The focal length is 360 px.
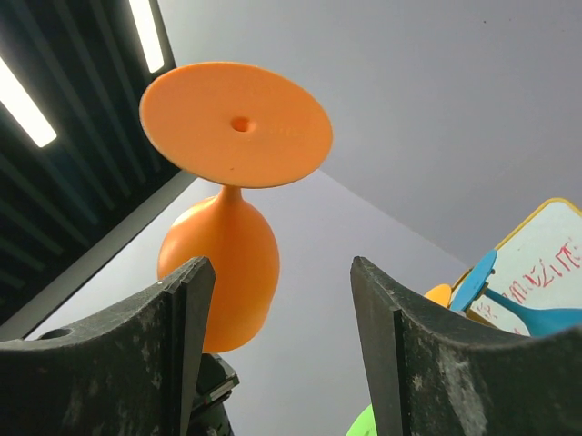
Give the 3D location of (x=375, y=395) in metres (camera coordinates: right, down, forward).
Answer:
(0.024, 0.052, 0.105)

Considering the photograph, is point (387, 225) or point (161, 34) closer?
point (387, 225)

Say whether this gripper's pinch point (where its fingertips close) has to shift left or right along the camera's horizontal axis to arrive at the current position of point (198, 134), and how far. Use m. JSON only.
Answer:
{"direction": "left", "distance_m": 0.031}

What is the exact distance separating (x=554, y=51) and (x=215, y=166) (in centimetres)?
55.0

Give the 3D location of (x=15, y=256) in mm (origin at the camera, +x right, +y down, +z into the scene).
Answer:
(-1717, 223, 2175)

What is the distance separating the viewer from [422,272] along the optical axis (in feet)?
3.046

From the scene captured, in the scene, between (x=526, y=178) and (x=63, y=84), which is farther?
(x=63, y=84)

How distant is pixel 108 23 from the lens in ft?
5.723

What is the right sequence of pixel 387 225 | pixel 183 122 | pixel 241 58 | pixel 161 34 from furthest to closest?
pixel 161 34, pixel 387 225, pixel 241 58, pixel 183 122

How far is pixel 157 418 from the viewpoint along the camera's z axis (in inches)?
3.53

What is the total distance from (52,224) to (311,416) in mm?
2207

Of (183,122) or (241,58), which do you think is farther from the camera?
(241,58)

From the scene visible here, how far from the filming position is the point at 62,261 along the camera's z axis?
2.531 meters

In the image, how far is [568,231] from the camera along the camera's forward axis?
552 mm

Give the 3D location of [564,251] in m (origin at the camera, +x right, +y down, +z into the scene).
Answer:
(0.429, 0.048, 0.558)

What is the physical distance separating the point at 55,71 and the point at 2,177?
61.7cm

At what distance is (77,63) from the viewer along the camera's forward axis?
68.37 inches

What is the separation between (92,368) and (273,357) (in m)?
0.799

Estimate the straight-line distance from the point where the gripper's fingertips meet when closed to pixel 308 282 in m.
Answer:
0.755

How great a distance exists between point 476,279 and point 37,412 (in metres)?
0.346

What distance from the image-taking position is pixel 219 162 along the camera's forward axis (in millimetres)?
135

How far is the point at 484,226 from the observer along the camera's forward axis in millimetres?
799

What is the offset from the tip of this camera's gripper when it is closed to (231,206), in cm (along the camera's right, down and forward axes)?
(-2.7, -2.7, 3.9)

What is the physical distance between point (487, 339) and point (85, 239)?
298.4 cm

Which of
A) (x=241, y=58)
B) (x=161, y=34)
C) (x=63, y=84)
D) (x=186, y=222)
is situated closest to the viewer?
(x=186, y=222)

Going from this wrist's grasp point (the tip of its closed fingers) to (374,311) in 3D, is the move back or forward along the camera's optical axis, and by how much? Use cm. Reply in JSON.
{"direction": "back", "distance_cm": 4.5}

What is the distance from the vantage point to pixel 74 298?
83.3cm
